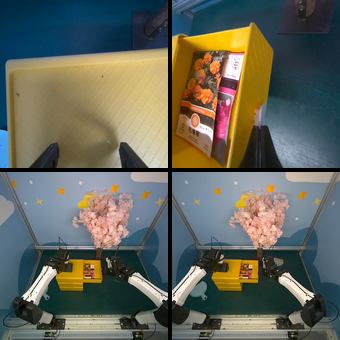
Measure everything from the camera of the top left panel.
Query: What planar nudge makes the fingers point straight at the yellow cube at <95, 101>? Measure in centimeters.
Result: right by 0.6, up by 2.8
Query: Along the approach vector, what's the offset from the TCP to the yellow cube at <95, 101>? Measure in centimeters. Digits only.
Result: 2.2
